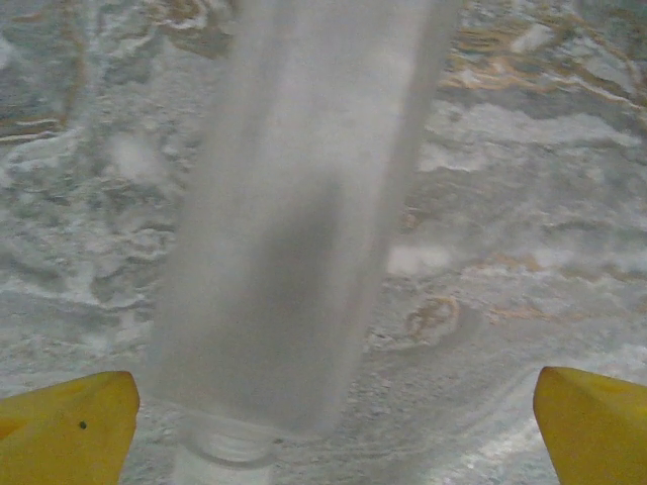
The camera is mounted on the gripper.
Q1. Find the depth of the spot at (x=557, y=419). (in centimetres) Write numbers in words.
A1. eight centimetres

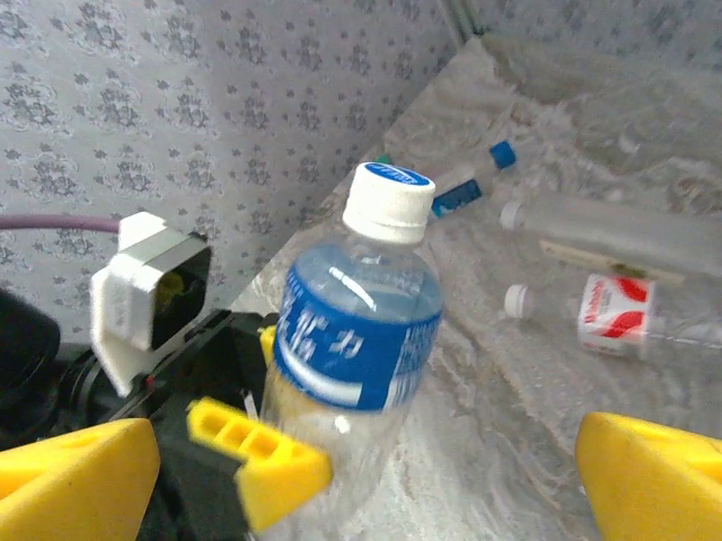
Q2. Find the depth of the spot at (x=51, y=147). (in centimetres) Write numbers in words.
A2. fifty-one centimetres

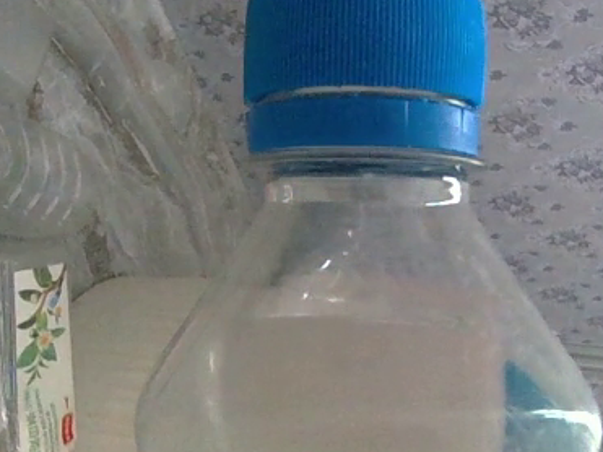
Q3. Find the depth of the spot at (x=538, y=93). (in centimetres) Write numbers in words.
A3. fifty-six centimetres

